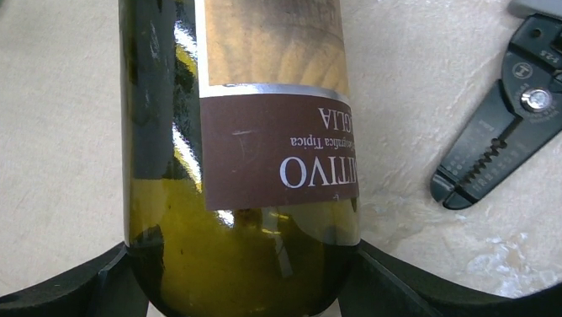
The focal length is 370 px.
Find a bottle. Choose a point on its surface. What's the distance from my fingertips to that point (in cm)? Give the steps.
Where the fingertips would meet: at (243, 235), depth: about 14.6 cm
Bottle: at (241, 221), depth: about 8.5 cm
Ahead = object depth - fingertip depth = 8.5 - 14.6 = -6.1 cm
Right of the fingertips: about 0.0 cm
Down from the fingertips: about -1.8 cm
Distance = sqrt(ahead^2 + right^2 + down^2) = sqrt((-6.1)^2 + 0.0^2 + (-1.8)^2) = 6.4 cm
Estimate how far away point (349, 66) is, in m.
0.160
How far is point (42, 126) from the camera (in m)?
0.217
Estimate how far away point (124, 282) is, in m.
0.096
